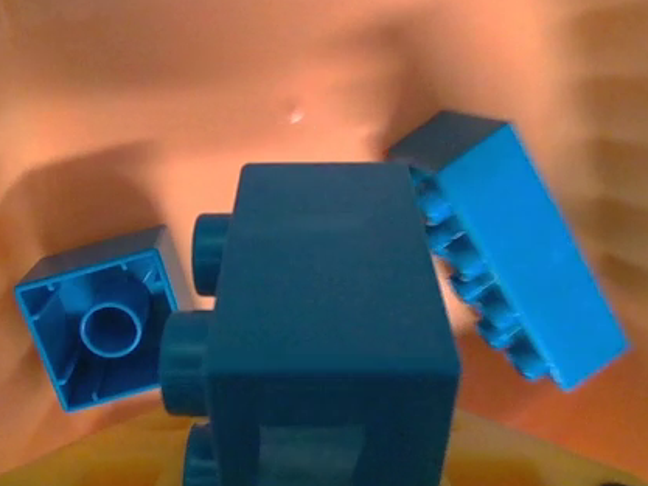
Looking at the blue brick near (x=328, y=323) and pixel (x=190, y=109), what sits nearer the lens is the blue brick near (x=328, y=323).
